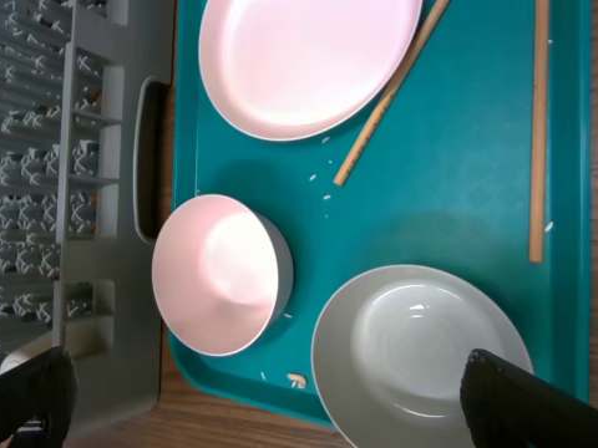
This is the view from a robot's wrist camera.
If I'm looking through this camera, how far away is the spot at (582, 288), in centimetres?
About 22.6 cm.

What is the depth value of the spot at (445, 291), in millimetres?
About 263 mm.

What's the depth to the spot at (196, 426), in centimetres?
About 36.2 cm.

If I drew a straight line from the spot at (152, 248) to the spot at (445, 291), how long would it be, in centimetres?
About 25.7 cm.

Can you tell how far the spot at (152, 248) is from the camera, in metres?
About 0.374 m.

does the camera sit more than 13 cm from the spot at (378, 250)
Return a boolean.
True

